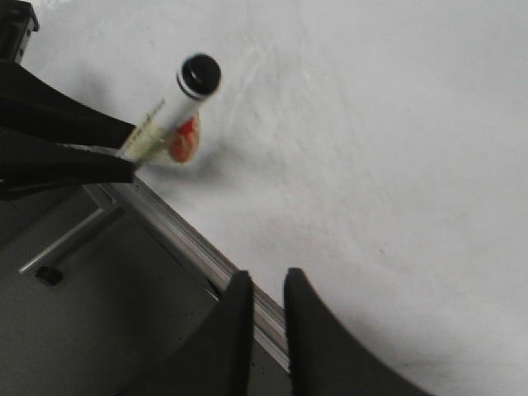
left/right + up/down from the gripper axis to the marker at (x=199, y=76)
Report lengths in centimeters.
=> Left by 2.5cm; up by 5.8cm.
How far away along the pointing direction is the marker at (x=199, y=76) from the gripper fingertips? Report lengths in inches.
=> Around 2.2in.
